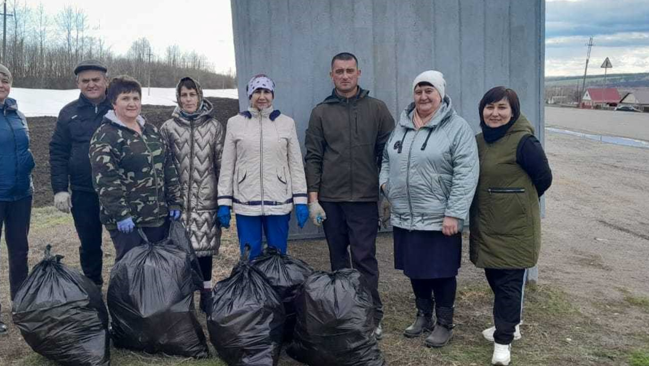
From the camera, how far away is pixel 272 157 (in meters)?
3.73

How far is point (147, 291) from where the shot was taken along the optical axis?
3191mm

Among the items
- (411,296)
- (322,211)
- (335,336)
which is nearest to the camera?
(335,336)

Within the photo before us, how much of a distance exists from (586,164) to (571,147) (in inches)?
146

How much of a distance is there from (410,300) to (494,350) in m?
1.09

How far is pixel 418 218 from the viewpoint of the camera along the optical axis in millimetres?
3483

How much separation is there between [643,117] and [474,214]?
104ft

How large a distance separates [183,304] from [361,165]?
139cm

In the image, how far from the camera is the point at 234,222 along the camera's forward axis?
6927mm

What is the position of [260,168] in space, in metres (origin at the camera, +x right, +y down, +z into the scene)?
(-0.40, -0.09, 3.72)

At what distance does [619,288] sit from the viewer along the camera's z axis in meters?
4.88

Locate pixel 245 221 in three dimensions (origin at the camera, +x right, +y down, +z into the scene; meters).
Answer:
(-0.50, 0.25, 3.83)

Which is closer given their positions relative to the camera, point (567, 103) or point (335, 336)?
point (335, 336)

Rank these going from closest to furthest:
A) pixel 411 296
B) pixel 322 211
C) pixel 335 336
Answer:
1. pixel 335 336
2. pixel 322 211
3. pixel 411 296

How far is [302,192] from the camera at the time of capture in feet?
12.5

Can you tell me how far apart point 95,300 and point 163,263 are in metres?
0.43

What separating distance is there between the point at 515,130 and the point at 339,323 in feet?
4.71

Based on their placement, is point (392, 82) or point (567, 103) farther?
point (567, 103)

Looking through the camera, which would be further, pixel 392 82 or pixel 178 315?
pixel 392 82

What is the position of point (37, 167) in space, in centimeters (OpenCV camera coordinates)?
(-575, -32, 1174)

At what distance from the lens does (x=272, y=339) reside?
10.2 ft

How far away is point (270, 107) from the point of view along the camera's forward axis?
3.77m

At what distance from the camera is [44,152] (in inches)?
538
